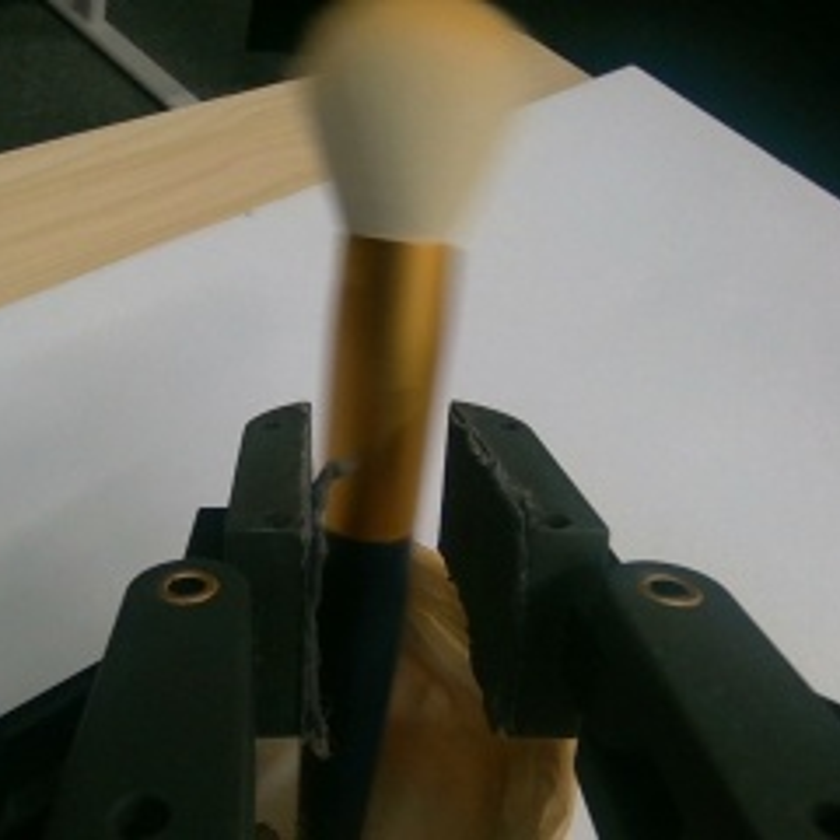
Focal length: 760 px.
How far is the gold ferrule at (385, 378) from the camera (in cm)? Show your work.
Actual size ~ 3.5 cm
Endpoints: (370, 541), (398, 241)
Size in pixels = sqrt((398 - 370)**2 + (541 - 241)**2) = 301 px
Depth = focal length * actual size / size in pixels = 760 * 3.5 / 301 = 8.8 cm
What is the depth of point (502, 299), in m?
0.328
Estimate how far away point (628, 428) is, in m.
0.299
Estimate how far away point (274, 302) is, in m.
0.286
